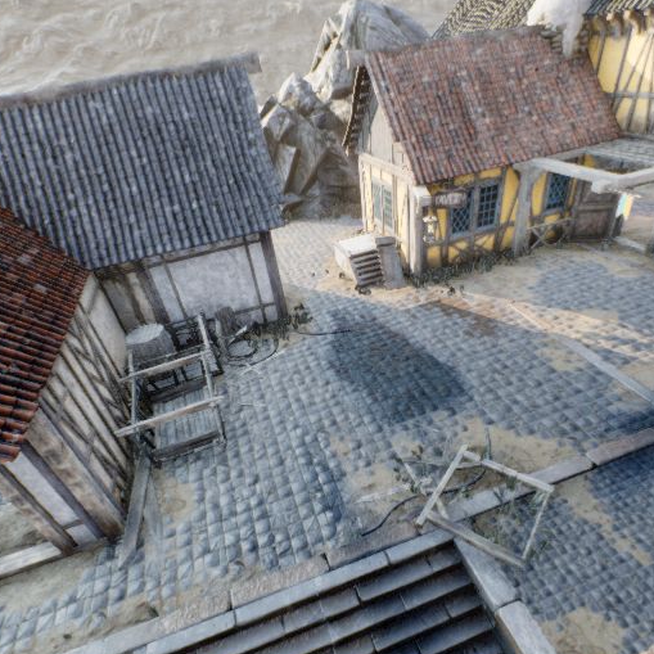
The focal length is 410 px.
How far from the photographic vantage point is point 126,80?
373 inches

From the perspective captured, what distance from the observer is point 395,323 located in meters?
11.0

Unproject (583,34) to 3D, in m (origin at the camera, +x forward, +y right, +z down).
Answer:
(12.35, 7.31, -8.25)

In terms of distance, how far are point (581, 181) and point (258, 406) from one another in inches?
455

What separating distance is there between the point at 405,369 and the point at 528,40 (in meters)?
10.4

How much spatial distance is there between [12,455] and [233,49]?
67.9 meters

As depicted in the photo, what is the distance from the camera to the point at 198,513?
681 centimetres

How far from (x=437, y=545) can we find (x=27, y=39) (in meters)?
76.1

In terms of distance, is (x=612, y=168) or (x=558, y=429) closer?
(x=558, y=429)

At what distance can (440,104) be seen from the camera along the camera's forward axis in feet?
37.9

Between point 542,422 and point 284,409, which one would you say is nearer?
point 542,422

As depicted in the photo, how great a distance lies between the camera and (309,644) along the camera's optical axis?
5246 millimetres

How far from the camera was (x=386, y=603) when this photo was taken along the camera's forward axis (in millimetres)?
5557

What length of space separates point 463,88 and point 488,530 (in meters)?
11.1

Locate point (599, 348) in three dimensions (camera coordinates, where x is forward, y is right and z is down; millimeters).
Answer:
(9063, 6050, 518)

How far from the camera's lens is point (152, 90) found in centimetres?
954

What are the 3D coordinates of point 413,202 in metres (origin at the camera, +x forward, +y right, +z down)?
(11.68, 2.39, -3.39)

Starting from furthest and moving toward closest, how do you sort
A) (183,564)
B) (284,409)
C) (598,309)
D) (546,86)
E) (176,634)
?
(546,86), (598,309), (284,409), (183,564), (176,634)

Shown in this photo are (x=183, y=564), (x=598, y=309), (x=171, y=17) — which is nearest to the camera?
(x=183, y=564)

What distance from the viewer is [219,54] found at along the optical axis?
5781 centimetres

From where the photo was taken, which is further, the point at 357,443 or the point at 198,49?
the point at 198,49

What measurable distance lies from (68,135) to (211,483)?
7938 millimetres

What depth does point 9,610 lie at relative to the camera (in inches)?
229
